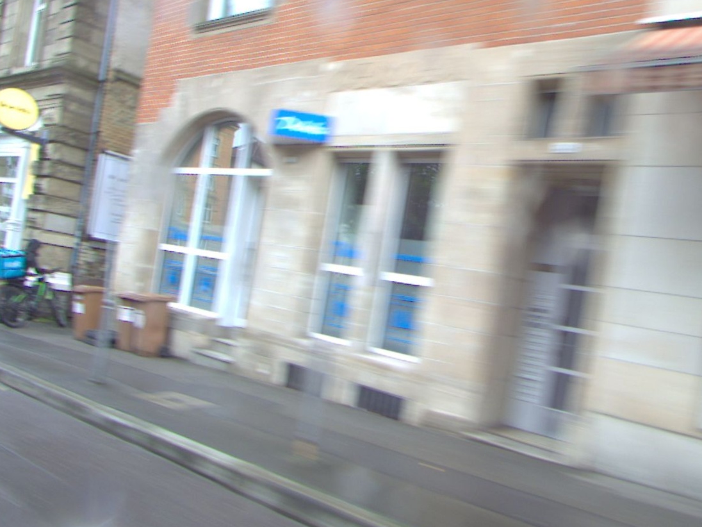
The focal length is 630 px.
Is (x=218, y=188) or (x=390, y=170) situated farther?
(x=218, y=188)

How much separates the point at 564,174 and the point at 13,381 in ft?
21.2

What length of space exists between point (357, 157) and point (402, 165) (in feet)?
2.28

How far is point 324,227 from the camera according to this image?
857 centimetres

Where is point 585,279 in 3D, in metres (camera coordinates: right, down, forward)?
(3.11, 0.19, 8.07)

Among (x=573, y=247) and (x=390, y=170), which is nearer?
(x=573, y=247)

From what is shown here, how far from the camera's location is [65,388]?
7.33 metres

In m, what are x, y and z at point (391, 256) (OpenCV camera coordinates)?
(0.51, -0.08, 7.81)

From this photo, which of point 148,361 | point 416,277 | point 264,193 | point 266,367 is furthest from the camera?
point 264,193

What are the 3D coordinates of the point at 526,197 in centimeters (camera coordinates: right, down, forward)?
(193, -71, 682)

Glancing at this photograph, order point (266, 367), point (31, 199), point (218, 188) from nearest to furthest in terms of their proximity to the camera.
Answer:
point (266, 367), point (218, 188), point (31, 199)

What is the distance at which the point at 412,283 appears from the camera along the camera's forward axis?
7.50 m

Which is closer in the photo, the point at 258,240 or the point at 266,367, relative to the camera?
the point at 266,367

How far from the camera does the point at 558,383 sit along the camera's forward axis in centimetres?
765

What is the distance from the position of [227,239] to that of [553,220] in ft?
16.9

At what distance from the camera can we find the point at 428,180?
44.7 ft

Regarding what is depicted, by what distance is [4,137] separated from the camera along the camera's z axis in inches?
677

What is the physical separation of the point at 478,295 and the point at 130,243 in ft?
24.3

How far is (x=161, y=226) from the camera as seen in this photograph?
11647 mm

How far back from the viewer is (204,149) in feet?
38.5

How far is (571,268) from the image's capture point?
6.83 m

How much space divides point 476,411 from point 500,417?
0.67 metres

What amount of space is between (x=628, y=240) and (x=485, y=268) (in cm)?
154
